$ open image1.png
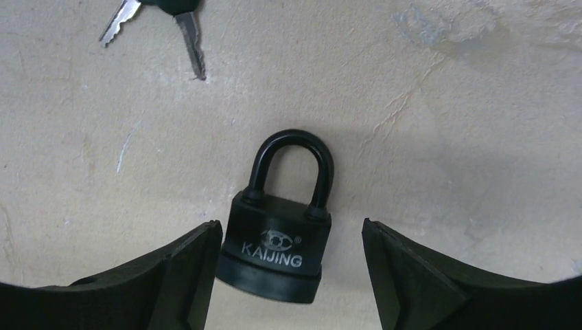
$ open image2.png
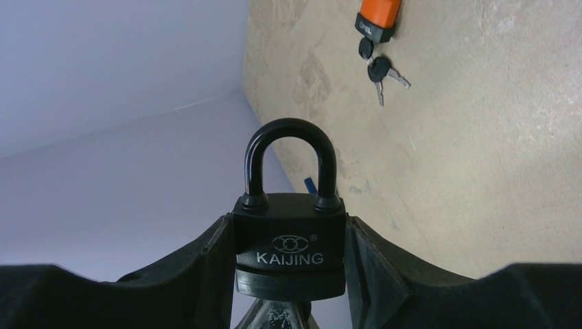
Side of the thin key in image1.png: left.
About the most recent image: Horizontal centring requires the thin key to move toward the left.
